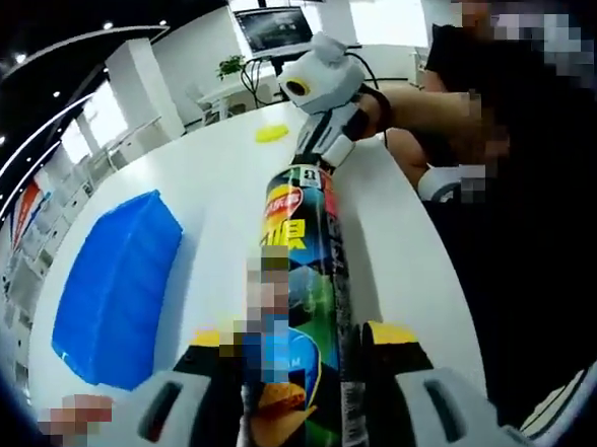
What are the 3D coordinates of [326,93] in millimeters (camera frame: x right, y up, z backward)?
(27, 129, -184)

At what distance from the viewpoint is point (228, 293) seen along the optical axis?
188 millimetres

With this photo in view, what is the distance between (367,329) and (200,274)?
18.2 cm

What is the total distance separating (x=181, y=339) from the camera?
160 millimetres

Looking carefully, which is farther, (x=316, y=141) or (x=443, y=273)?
(x=316, y=141)

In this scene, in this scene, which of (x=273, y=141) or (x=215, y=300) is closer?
(x=215, y=300)

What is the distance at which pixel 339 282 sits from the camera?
0.366ft

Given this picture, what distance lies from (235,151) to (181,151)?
25.7cm

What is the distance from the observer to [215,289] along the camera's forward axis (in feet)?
0.634

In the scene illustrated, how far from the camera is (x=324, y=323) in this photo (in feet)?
0.290

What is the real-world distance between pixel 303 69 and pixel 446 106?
0.787 feet

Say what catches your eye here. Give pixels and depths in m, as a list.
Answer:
- chip container (300, 282): 0.103 m

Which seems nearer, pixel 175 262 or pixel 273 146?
pixel 175 262

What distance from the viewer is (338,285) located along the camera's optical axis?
0.357ft

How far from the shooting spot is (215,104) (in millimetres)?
2043

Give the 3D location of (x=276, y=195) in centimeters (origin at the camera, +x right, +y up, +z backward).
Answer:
(-1.7, 2.1, -16.0)

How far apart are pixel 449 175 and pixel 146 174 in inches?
30.62

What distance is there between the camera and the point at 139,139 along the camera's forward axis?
2358mm
